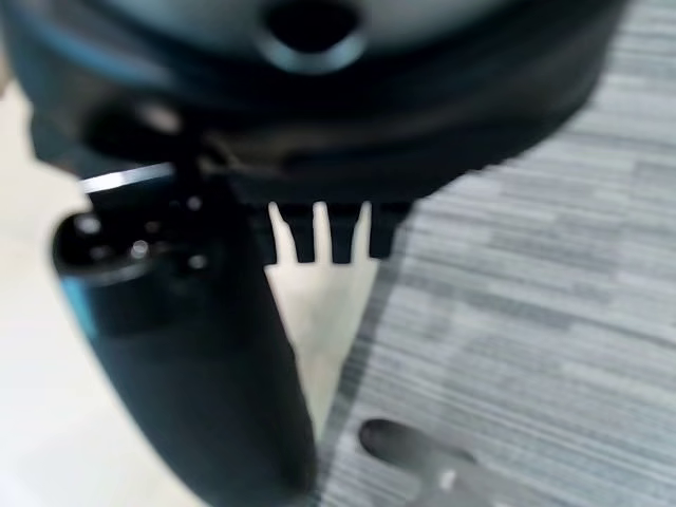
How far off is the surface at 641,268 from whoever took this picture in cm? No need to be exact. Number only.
52

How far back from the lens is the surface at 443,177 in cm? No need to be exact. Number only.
7

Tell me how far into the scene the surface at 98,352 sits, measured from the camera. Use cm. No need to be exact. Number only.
7

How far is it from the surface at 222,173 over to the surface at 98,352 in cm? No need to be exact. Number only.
5

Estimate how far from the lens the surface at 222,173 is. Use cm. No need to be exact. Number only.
6

